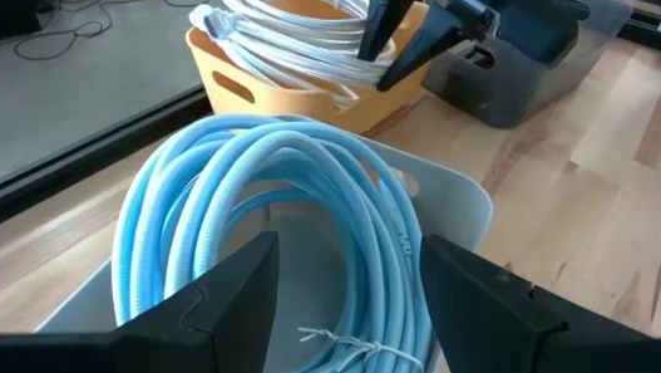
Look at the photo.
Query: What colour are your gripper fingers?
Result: Black
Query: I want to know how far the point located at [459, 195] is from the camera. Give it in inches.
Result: 8.9in.
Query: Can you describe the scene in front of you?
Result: A coil of light blue tubing sits in a grey bin between two black gripper fingers in the foreground. Behind it, another black gripper is at a yellow-orange bin holding a coil of whitish tubing, with a dark grey bin beside it. The bins rest on a wood-patterned surface, and some thin dark cables lie on a grey area at the upper left.
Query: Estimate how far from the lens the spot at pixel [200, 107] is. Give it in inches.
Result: 14.3in.
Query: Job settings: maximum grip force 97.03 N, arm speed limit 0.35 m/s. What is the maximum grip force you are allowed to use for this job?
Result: The maximum grip force is 97.03 N.
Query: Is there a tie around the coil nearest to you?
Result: Yes, a thin whitish tie is wrapped around it.
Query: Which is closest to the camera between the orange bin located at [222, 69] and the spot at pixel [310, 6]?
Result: The orange bin located at [222, 69].
